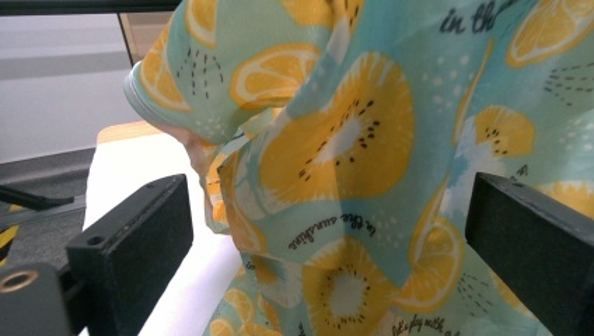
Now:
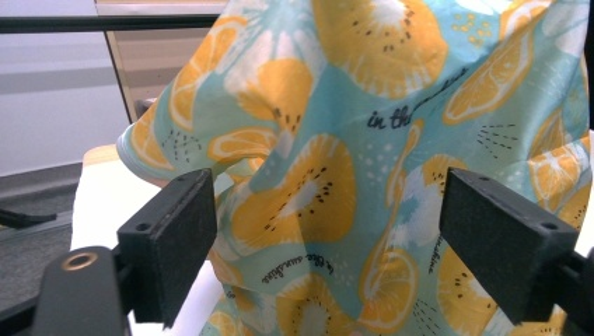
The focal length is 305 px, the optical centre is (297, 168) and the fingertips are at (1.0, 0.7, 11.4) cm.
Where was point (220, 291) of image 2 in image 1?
[239, 262]
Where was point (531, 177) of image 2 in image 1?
out of view
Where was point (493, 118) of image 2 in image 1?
[563, 60]
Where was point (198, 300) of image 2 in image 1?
[215, 273]
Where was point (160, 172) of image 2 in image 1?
[173, 116]
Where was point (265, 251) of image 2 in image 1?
[295, 209]
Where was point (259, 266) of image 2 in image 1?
[287, 229]
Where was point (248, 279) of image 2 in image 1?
[273, 244]
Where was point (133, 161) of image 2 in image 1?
[143, 103]
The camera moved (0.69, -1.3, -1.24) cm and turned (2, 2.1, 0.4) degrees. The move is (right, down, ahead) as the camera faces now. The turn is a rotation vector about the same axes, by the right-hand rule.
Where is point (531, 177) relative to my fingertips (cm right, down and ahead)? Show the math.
In image 1: out of view, so can't triangulate
Estimated depth ≈ 11.9 cm
Right of the camera = (x − centre x) × depth ÷ focal length = (531 − 297) × 11.9 ÷ 305 = 9.1 cm
Down from the camera = (y − centre y) × depth ÷ focal length = (177 − 168) × 11.9 ÷ 305 = 0.4 cm
From the fingertips = (right, down, depth) − fingertips = (9.1, 0.4, 11.9) − (1.0, 0.7, 11.4) = (8.1, -0.3, 0.5) cm
Between the fingers? no
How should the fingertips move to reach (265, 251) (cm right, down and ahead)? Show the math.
In image 1: (295, 209)
Lens distortion: small
Without the rotation = (295, 209) rotated by (-2, -2.1, -0.4) degrees = (284, 220)
Disparity in y = 220 − 251 = -31 px
Pixels from centre = 220 − 168 = 52 px
Depth = (focal length × move down − pixels from centre × move ahead) ÷ disparity = (305 × (-1.3) − 52 × (-1.24)) ÷ (-31) = (-396.5 − (-64.48)) ÷ (-31) = -332.02 ÷ (-31) = 10.7 cm
Right of the camera = (x − centre x) × depth ÷ focal length = (265 − 297) × 10.7 ÷ 305 = -1.1 cm
Down from the camera = (y − centre y) × depth ÷ focal length = (251 − 168) × 10.7 ÷ 305 = 2.9 cm
From the fingertips = (right, down, depth) − fingertips = (-1.1, 2.9, 10.7) − (1.0, 0.7, 11.4) = (-2.1, 2.2, -0.7) cm
Between the fingers? no
